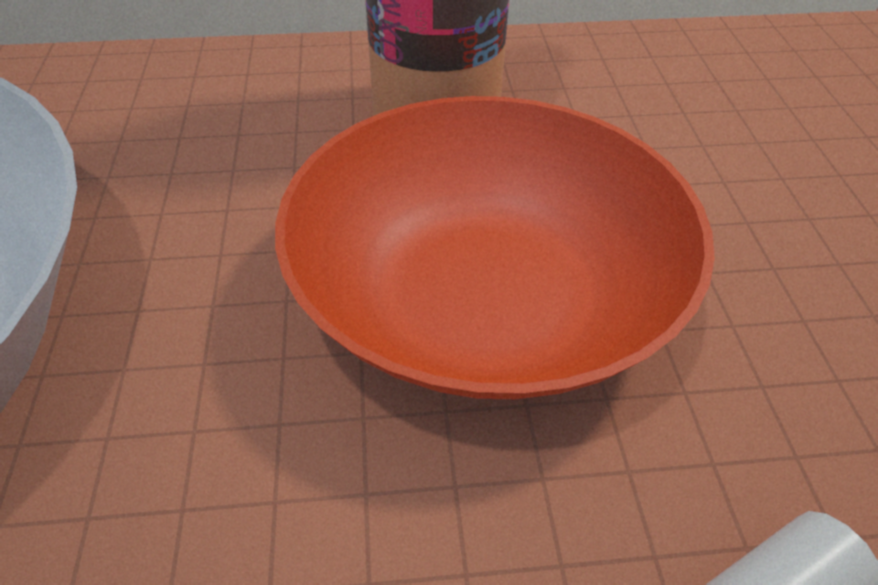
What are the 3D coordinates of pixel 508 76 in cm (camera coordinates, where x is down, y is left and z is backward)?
(-11.0, -3.5, -36.9)

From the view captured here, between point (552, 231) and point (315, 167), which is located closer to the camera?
point (315, 167)

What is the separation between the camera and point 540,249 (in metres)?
0.277

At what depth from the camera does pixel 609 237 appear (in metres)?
0.270

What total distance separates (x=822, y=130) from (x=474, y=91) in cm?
16.8

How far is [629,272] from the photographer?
0.257m

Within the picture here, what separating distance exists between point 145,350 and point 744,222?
0.234 meters

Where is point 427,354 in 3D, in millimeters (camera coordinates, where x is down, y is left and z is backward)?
(21, 4, -242)

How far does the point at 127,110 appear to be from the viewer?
13.59 inches

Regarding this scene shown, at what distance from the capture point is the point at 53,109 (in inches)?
13.59

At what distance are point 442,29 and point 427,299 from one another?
10.7 cm

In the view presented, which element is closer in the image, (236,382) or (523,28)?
(236,382)

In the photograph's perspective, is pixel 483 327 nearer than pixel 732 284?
Yes

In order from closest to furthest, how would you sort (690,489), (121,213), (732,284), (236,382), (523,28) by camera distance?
1. (690,489)
2. (236,382)
3. (732,284)
4. (121,213)
5. (523,28)

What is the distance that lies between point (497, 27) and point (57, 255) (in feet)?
0.610

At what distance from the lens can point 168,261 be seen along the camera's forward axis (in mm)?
276

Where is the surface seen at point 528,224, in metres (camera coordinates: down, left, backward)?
(-0.027, -0.035, -0.286)

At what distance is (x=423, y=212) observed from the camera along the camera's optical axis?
286mm

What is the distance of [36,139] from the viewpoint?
10.52 inches

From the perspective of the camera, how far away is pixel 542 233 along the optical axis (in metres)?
0.283

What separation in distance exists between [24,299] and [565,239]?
183 millimetres

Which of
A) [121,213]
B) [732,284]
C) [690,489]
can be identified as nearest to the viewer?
[690,489]

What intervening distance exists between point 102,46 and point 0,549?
280 mm
